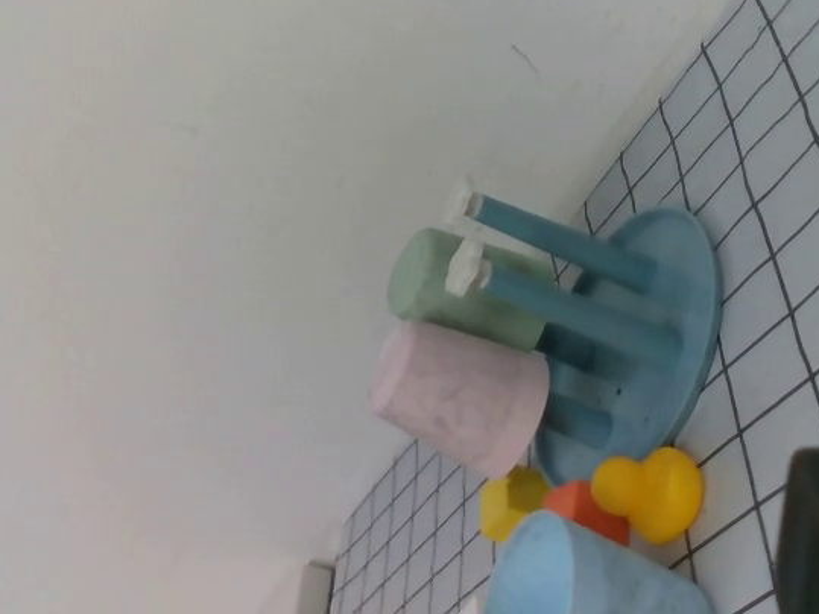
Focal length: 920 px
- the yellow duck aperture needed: 1.6 in
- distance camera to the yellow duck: 15.0 in
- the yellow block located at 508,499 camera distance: 18.2 in
